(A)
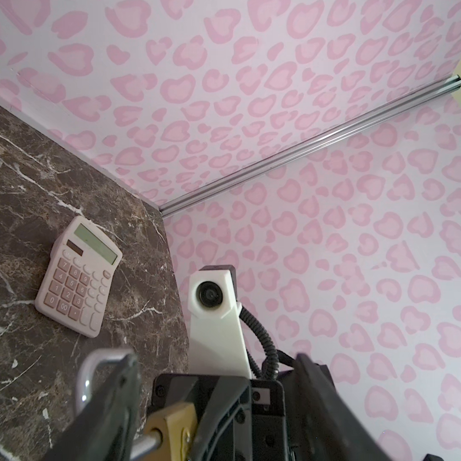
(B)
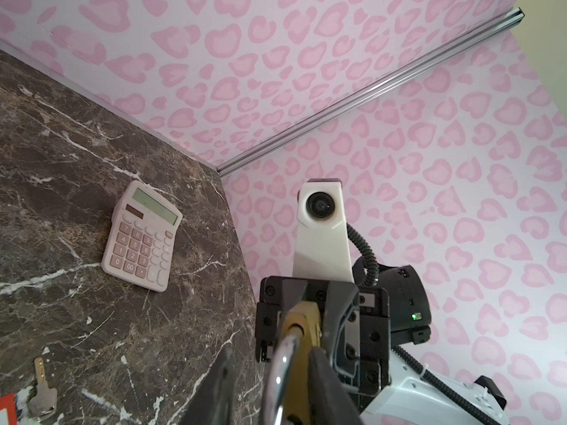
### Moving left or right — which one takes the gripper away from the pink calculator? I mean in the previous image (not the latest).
Right

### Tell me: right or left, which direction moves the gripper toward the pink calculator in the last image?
Left

